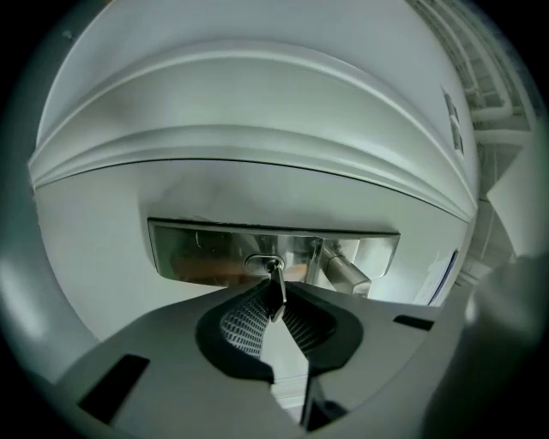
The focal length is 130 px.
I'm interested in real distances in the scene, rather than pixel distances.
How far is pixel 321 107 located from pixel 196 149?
11.3 centimetres

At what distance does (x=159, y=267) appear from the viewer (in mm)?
104

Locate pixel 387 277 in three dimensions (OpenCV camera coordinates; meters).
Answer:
(0.208, 0.109, 0.184)

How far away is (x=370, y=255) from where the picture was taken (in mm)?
137

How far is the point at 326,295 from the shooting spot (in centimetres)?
7.5

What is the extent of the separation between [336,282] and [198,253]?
0.134 m

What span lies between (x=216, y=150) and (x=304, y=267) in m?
0.136

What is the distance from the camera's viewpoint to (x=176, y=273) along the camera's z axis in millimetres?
108

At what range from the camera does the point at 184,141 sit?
0.091 meters

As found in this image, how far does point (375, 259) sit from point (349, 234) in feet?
0.201

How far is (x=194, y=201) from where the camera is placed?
4.26 inches

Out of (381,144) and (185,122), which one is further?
(381,144)

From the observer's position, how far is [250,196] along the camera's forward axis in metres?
0.115

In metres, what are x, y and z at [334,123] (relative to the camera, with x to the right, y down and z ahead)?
(0.052, -0.085, 0.094)

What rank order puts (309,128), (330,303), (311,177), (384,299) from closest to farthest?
(330,303) < (309,128) < (311,177) < (384,299)

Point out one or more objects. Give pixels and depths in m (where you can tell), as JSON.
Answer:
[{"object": "key", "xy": [276, 276]}, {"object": "lock plate", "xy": [198, 253], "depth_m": 0.106}]

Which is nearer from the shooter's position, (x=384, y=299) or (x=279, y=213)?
(x=279, y=213)

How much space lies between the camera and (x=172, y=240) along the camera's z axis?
0.100 metres
